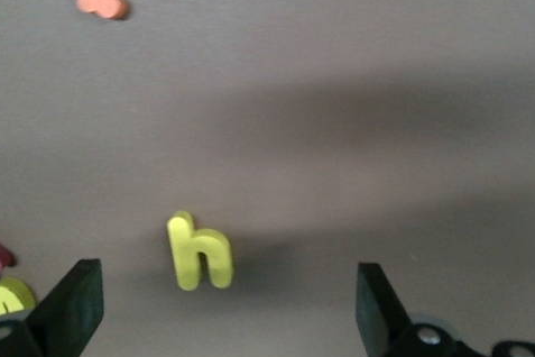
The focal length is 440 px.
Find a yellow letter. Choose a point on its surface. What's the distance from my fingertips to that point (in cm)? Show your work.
Where the fingertips would meet: pixel (233, 272), depth ≈ 16.4 cm
Yellow letter: pixel (187, 241), depth ≈ 18.1 cm
Forward = object depth - fingertip depth = 18.1 - 16.4 = 1.7 cm
Right of the fingertips ≈ -2.0 cm
Down from the fingertips ≈ -0.6 cm
Straight-line distance = √(forward² + right² + down²) = √(1.7² + (-2.0)² + (-0.6)²) = 2.7 cm
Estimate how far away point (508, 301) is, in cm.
18.4
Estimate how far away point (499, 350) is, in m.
0.10
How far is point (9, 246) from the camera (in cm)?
19.8
